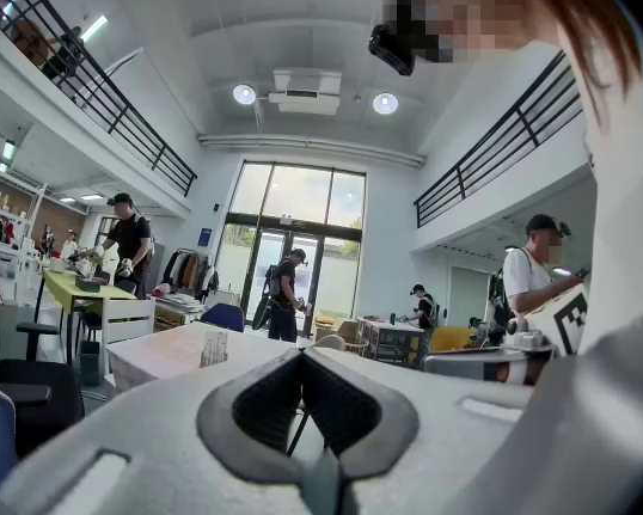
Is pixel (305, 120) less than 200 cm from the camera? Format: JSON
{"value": false}
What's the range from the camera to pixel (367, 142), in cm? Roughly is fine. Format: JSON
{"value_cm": 441}
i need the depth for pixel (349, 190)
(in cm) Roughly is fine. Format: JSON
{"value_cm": 462}
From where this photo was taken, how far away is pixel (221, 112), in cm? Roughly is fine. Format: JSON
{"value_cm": 406}
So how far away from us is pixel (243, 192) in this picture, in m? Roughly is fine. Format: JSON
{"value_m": 4.46}
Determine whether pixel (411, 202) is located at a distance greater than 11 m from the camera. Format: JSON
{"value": false}
